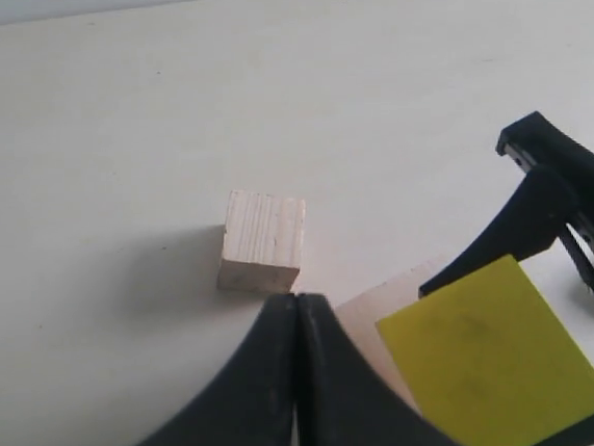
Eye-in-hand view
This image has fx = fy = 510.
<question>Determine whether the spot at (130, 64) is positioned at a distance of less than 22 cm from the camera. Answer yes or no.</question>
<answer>no</answer>
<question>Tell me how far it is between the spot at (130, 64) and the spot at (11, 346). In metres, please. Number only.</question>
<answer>0.234</answer>
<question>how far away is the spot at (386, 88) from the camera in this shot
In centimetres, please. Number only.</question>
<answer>46.3</answer>
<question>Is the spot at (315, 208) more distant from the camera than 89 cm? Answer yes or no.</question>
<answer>no</answer>
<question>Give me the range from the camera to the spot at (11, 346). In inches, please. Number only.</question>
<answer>12.0</answer>
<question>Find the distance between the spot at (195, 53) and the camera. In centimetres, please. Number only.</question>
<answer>44.0</answer>
